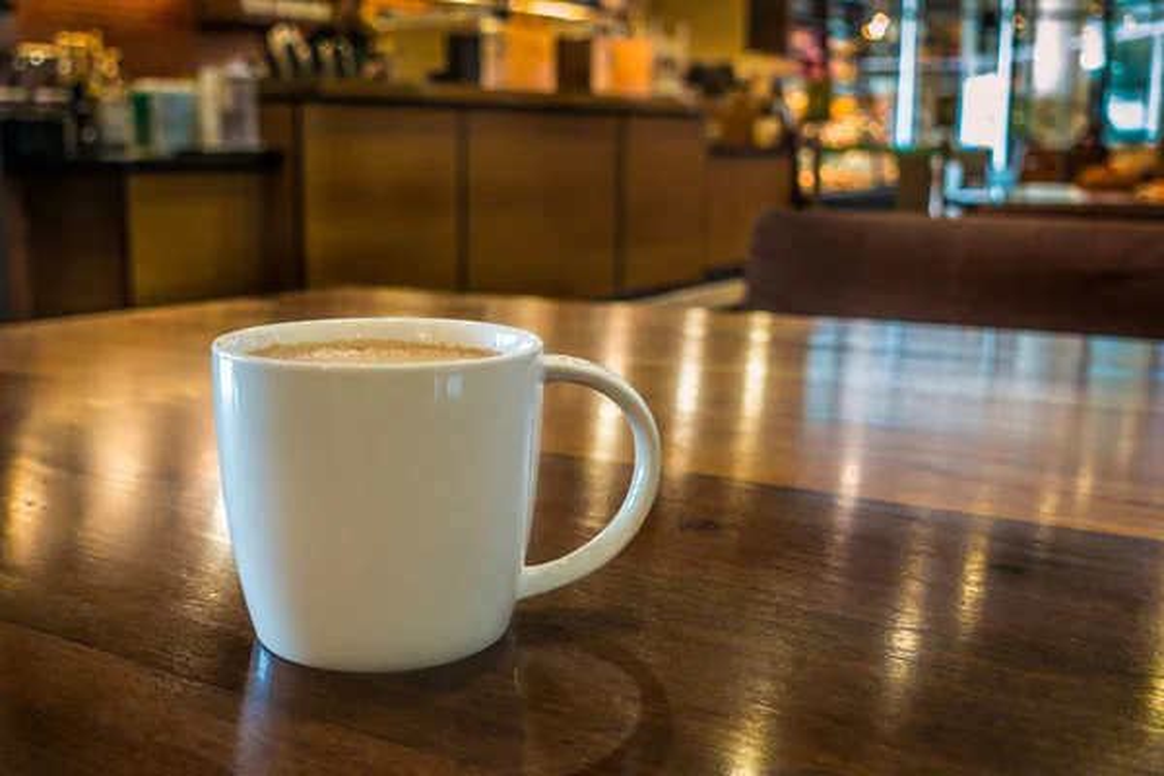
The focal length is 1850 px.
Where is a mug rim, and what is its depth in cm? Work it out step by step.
Pixel: (237, 355)
Opposite edges: (210, 348), (544, 344)
Size in pixels = √((544 - 210)² + (348 - 344)²) = 334 px
Physical size ≈ 9.1 cm
Depth = focal length × physical size / size in pixels = 1850 × 9.1 / 334 = 50.4 cm
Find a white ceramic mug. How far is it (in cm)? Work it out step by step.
Pixel: (398, 489)
Opposite edges: (227, 513), (658, 454)
Size in pixels = √((658 - 227)² + (513 - 454)²) = 435 px
Physical size ≈ 11.7 cm
Depth = focal length × physical size / size in pixels = 1850 × 11.7 / 435 = 49.8 cm
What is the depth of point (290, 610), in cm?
49.7
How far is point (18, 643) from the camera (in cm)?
50.6
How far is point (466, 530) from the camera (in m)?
0.50
